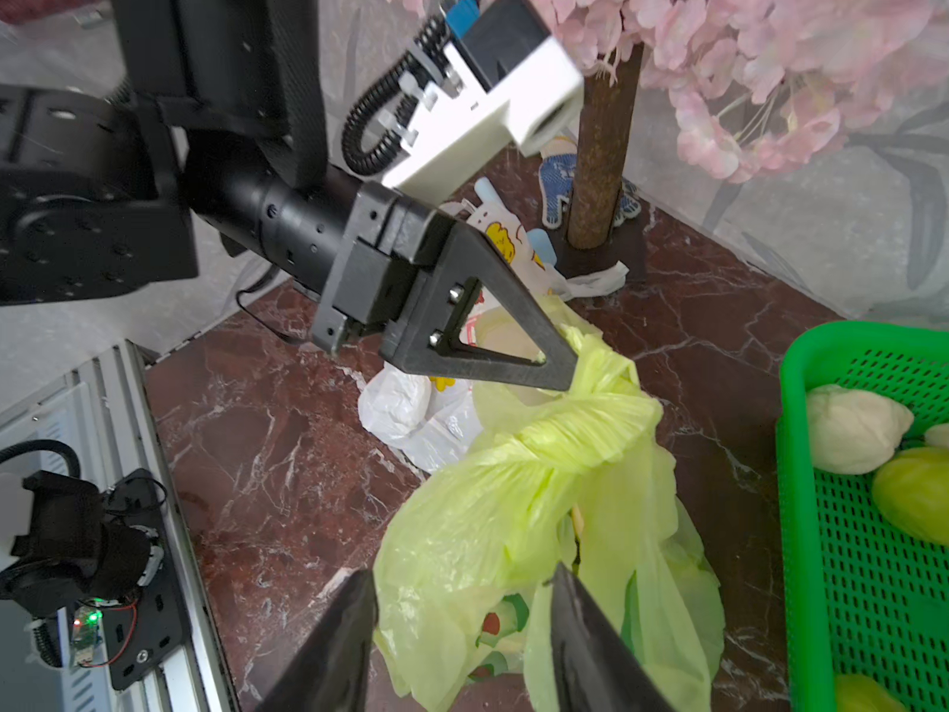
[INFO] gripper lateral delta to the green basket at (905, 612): right by 352 millimeters
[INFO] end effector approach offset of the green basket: 140 millimeters
